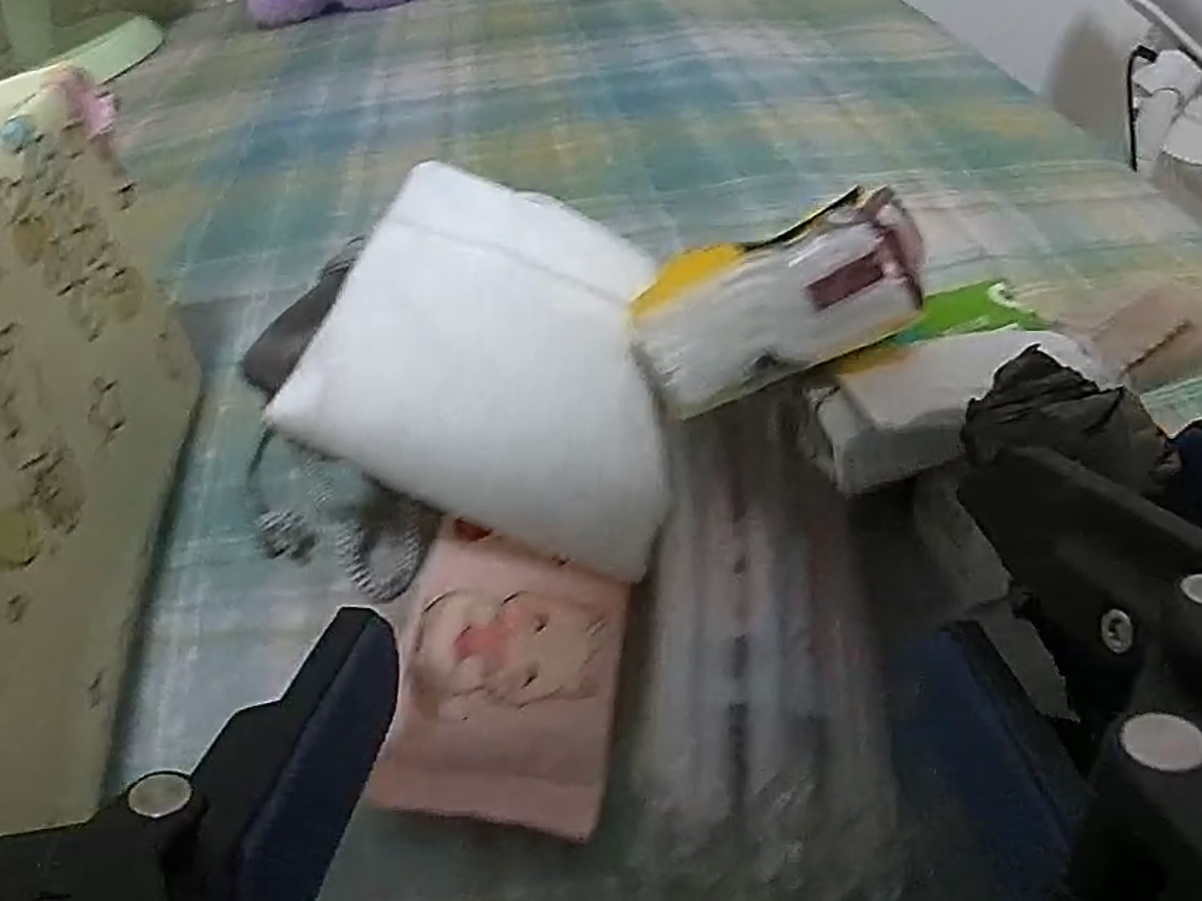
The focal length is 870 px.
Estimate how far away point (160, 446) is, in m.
0.180
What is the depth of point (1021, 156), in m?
0.318
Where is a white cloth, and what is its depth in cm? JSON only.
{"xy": [473, 371], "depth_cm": 14.4}
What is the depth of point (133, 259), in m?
0.174
